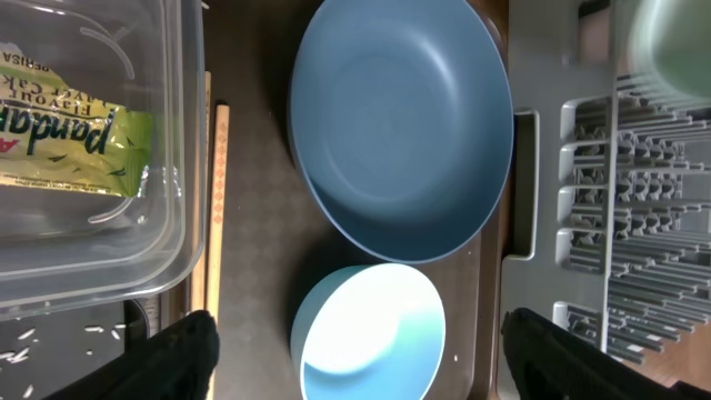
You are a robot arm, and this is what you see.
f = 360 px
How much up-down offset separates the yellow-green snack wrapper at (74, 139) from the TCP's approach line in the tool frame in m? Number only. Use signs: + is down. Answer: -0.026
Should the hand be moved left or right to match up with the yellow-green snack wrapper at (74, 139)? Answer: left
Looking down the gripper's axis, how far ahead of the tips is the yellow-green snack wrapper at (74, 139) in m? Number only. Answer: 0.087
